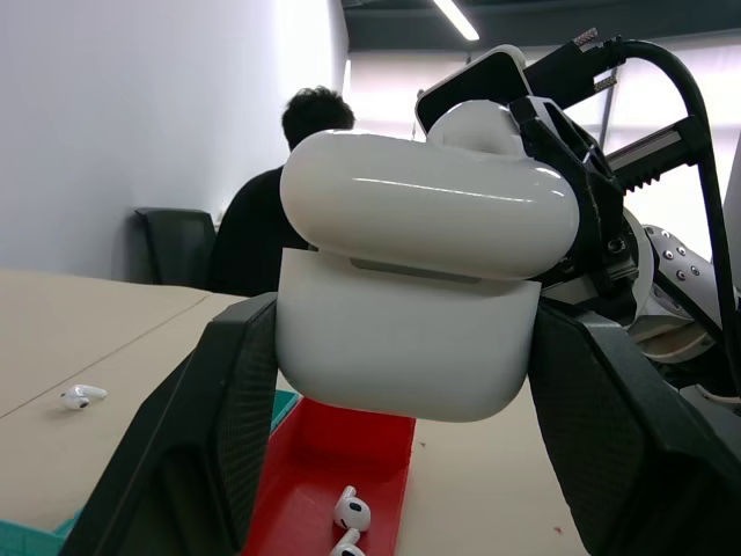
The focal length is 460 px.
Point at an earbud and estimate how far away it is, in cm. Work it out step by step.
Pixel: (351, 510)
Endpoints: (336, 505), (369, 511)
Size in pixels = √((369 − 336)² + (511 − 505)²) = 34 px
Actual size ≈ 1.7 cm
Distance = focal length × actual size / size in pixels = 460 × 1.7 / 34 = 23.0 cm
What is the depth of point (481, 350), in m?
0.09
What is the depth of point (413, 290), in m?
0.09
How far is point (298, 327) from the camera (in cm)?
8.8
